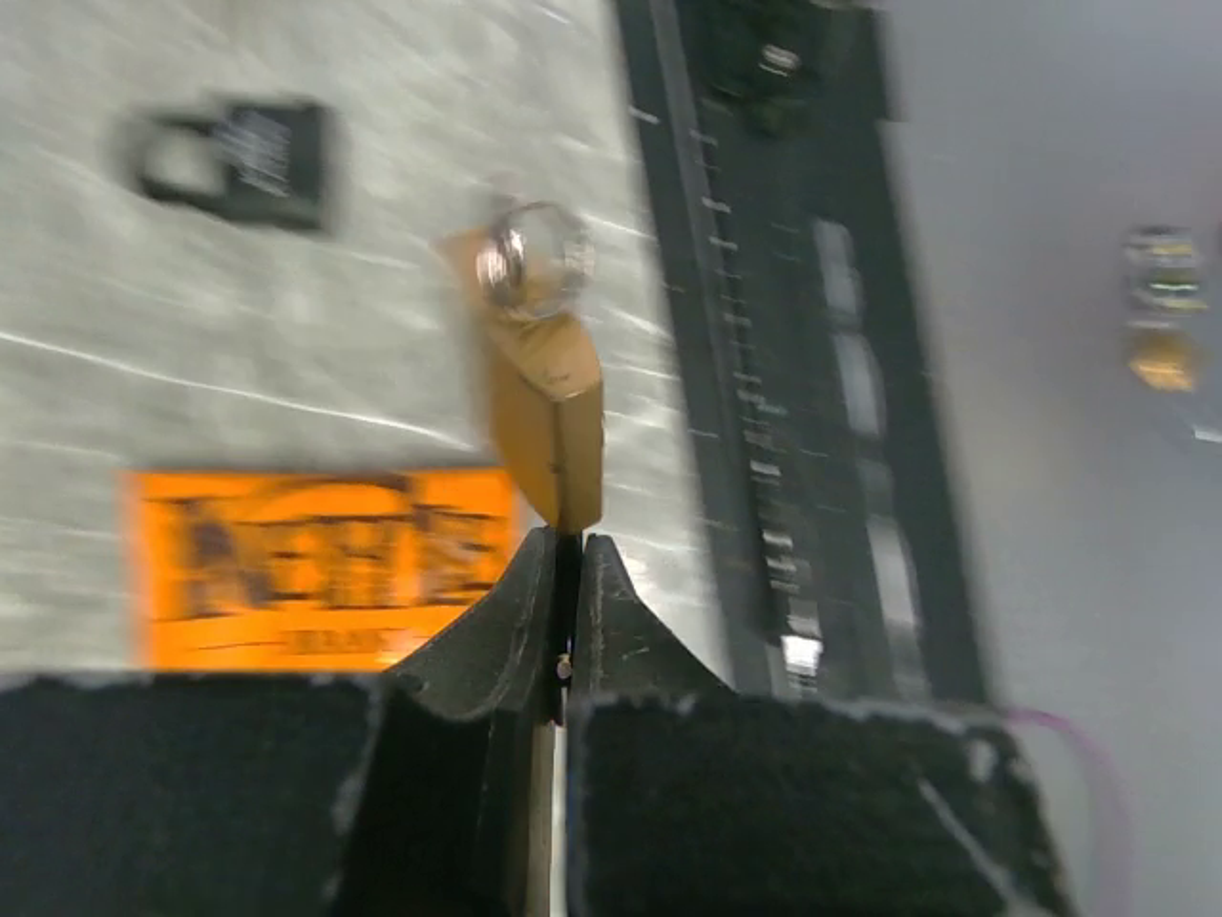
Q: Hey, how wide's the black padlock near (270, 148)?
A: 5.0 centimeters.
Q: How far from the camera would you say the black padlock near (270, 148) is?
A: 32.0 centimeters.
